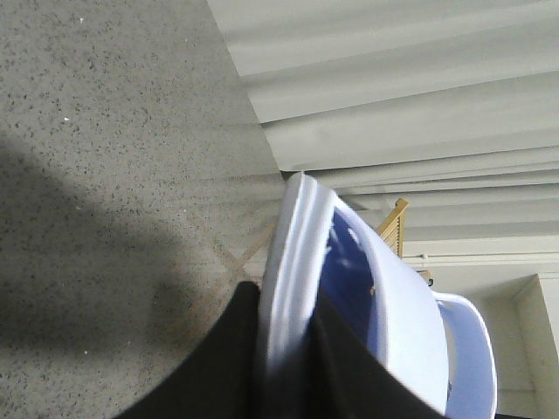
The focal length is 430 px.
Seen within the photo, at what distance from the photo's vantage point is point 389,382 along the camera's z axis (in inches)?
2.82

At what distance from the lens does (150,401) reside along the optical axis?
64 millimetres

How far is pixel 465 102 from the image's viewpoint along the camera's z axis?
757 millimetres

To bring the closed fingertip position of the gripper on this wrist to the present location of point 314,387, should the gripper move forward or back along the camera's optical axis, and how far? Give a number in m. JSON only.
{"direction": "back", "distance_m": 0.031}

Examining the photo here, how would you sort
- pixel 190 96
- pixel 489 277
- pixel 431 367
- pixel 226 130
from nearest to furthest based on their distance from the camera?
pixel 431 367
pixel 190 96
pixel 226 130
pixel 489 277

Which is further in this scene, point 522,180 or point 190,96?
point 522,180

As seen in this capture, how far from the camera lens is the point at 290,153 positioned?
88.4 centimetres

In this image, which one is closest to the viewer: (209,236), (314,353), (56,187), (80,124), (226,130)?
(314,353)

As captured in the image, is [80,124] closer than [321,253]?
No

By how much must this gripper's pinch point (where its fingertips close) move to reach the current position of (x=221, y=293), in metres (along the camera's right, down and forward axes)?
(-0.076, 0.100, 0.448)

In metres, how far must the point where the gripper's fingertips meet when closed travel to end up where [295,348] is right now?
0.03

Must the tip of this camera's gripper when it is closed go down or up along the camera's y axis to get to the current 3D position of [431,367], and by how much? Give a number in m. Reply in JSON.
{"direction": "down", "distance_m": 0.028}

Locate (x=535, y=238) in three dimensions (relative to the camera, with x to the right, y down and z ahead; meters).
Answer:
(0.816, 0.149, 1.386)

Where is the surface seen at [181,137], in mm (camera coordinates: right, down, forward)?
(-109, -60, 474)

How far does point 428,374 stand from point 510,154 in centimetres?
97.9

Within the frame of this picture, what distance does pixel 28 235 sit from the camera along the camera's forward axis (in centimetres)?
26.1

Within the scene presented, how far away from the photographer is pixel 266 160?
2.745 ft

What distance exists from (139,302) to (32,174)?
15.5 cm

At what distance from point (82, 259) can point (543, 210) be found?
4.276 ft

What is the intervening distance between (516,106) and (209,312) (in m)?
0.64

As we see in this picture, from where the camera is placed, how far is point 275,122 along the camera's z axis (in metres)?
0.84

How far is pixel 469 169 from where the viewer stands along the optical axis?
103.4cm

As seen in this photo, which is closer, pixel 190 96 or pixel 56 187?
pixel 56 187

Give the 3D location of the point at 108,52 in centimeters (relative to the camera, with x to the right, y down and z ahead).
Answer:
(-13.9, -11.3, 35.2)

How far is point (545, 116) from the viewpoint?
0.80m

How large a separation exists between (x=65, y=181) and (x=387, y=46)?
1.595 ft

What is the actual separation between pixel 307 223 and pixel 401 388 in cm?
4.4
